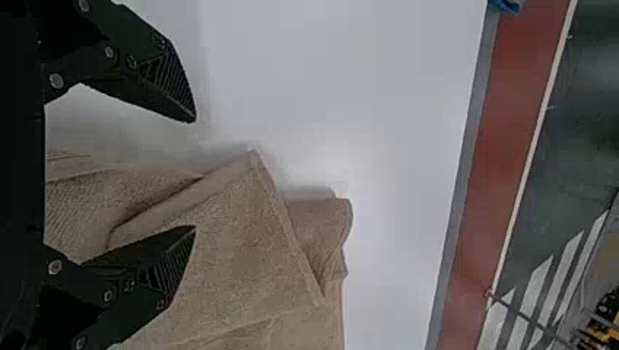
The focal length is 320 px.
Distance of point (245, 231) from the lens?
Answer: 27.2 cm
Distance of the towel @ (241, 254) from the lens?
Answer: 27.8 cm
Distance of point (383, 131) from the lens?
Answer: 34.1 cm
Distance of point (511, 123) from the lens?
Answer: 220.5 cm
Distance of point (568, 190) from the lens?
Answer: 346.1 cm
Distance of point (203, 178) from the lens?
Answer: 24.3 cm
